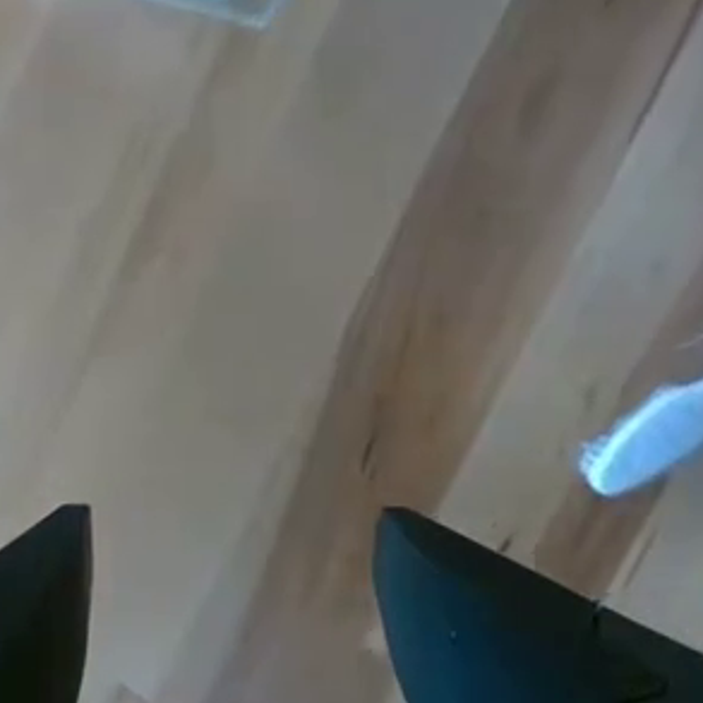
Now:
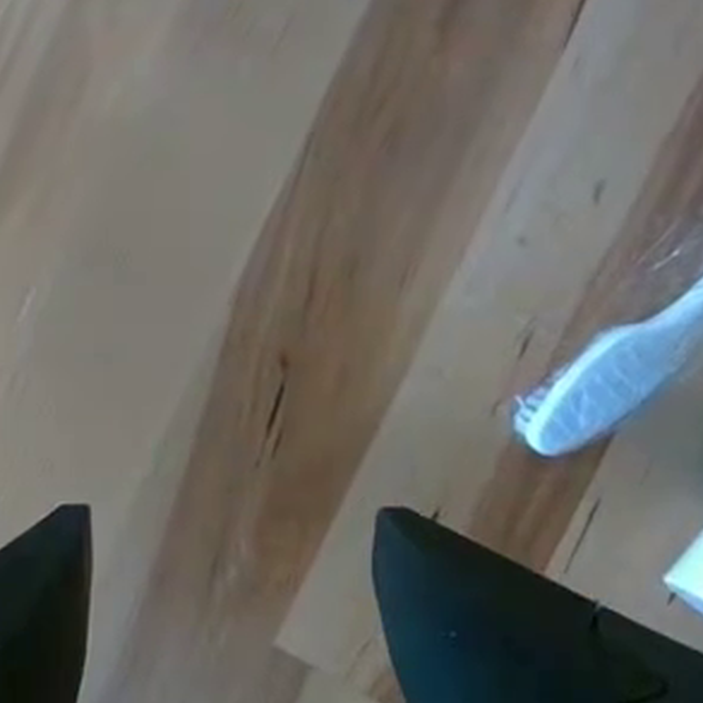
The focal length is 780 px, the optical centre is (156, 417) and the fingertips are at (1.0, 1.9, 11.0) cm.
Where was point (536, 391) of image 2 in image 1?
[599, 439]
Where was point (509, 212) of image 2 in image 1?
[579, 281]
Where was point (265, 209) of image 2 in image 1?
[368, 268]
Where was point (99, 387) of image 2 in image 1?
[219, 418]
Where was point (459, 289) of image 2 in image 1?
[535, 344]
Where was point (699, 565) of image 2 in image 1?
out of view
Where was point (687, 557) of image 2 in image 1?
out of view
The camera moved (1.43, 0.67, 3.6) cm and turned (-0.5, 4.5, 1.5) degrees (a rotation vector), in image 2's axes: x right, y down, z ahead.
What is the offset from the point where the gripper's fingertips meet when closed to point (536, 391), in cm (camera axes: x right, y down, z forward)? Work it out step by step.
Same point in image 1: (599, 439)
Lens distortion: small
With the camera's turn undone = (599, 439) rotated by (0.5, -4.5, -1.5) degrees = (522, 421)
Disparity in y = 421 − 391 = 30 px
Pixels from centre = 421 − 417 = 4 px
Depth = (focal length × move down − pixels from centre × move ahead) ÷ disparity = (780 × 0.67 − 4 × 3.6) ÷ 30 = (522.6 − 14.4) ÷ 30 = 508.2 ÷ 30 = 16.9 cm
Right of the camera = (x − centre x) × depth ÷ focal length = (536 − 156) × 16.9 ÷ 780 = 8.2 cm
Down from the camera = (y − centre y) × depth ÷ focal length = (391 − 417) × 16.9 ÷ 780 = -0.6 cm
From the fingertips = (right, down, depth) − fingertips = (8.2, -0.6, 16.9) − (1.0, 1.9, 11.0) = (7.2, -2.5, 5.9) cm
Between the fingers? no
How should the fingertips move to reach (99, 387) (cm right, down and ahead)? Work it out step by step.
Same point in image 1: (219, 418)
Lens distortion: small
With the camera's turn undone = (219, 418) rotated by (0.5, -4.5, -1.5) degrees = (158, 410)
Disparity in x = 158 − 99 = 59 px
Pixels from centre = 158 − 156 = 2 px
Depth = (focal length × move right − pixels from centre × move ahead) ÷ disparity = (780 × 1.43 − 2 × 3.6) ÷ 59 = (1115.4 − 7.2) ÷ 59 = 1108.2 ÷ 59 = 18.8 cm
Right of the camera = (x − centre x) × depth ÷ focal length = (99 − 156) × 18.8 ÷ 780 = -1.4 cm
Down from the camera = (y − centre y) × depth ÷ focal length = (387 − 417) × 18.8 ÷ 780 = -0.7 cm
From the fingertips = (right, down, depth) − fingertips = (-1.4, -0.7, 18.8) − (1.0, 1.9, 11.0) = (-2.4, -2.6, 7.8) cm
Between the fingers? no
